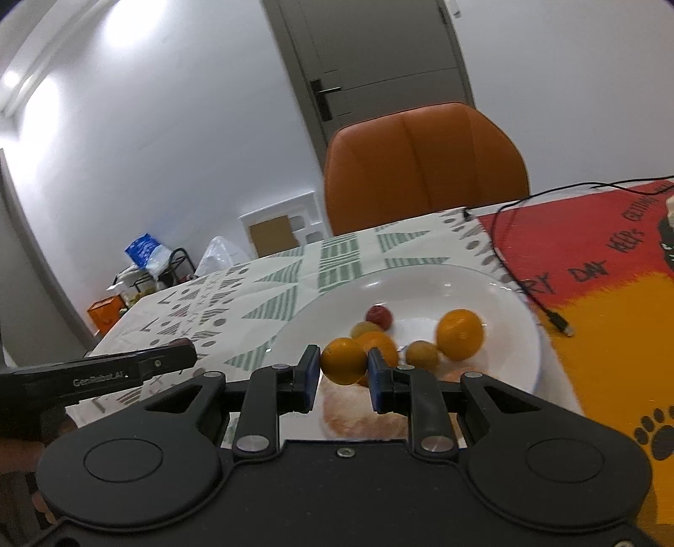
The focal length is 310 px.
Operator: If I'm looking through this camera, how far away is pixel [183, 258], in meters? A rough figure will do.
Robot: 1.78 meters
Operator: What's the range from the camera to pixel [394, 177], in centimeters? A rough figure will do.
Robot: 68 centimeters
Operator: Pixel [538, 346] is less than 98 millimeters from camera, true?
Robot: No
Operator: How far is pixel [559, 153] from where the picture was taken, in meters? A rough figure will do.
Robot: 0.82 meters
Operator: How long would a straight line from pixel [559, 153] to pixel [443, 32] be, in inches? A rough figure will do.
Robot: 37 inches
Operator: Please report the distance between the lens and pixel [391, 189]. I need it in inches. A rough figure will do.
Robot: 27 inches
